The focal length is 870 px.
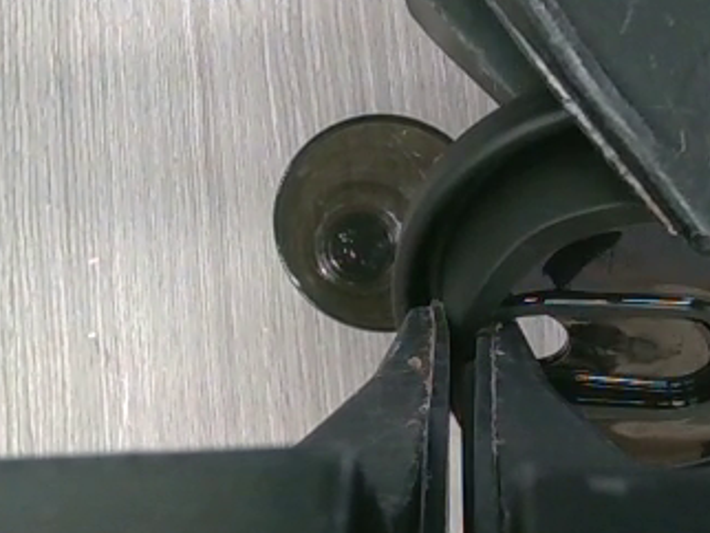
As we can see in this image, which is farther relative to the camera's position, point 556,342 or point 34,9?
point 34,9

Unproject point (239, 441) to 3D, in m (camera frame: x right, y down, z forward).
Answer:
(-0.053, 0.083, 0.427)

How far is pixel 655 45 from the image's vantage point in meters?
0.108

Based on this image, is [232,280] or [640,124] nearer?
[640,124]

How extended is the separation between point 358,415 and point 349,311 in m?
0.245

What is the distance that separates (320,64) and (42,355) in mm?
192

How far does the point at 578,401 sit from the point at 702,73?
0.065 meters

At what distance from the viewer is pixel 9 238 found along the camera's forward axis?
1.393 feet

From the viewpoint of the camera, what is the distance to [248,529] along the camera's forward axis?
0.112ft

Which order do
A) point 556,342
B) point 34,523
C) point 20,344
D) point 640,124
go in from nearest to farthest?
point 34,523
point 640,124
point 556,342
point 20,344

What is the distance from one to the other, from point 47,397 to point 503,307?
333 millimetres

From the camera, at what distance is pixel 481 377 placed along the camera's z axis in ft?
0.361

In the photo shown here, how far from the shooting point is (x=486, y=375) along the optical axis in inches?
4.36

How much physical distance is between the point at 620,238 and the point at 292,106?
13.17 inches

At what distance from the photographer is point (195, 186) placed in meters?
0.435

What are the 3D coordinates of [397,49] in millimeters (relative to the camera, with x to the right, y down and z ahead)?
(23, -115, 453)

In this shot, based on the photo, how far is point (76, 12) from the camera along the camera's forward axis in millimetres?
437

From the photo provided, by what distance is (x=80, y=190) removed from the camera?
430 mm

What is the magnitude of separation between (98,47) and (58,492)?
43.2 centimetres

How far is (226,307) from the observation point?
0.432 metres

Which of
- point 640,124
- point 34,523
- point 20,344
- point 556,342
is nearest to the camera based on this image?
point 34,523

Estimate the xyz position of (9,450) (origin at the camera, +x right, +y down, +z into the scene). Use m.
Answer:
(-0.152, 0.082, 0.416)

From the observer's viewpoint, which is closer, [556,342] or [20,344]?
[556,342]
